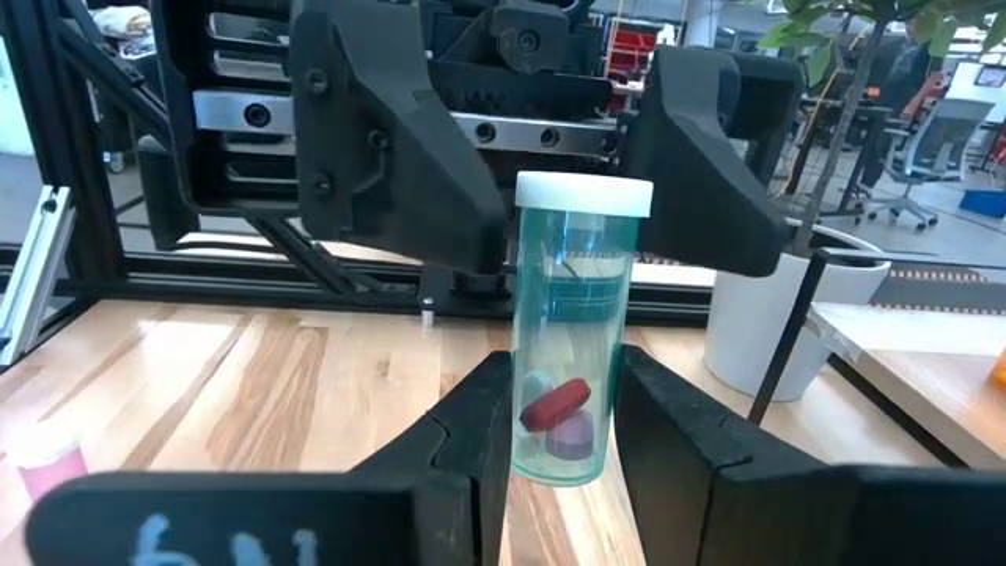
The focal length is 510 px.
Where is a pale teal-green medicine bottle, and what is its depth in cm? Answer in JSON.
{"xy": [574, 321], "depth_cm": 10.2}
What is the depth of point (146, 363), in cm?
40.1
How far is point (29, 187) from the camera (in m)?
2.602
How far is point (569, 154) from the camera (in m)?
0.165
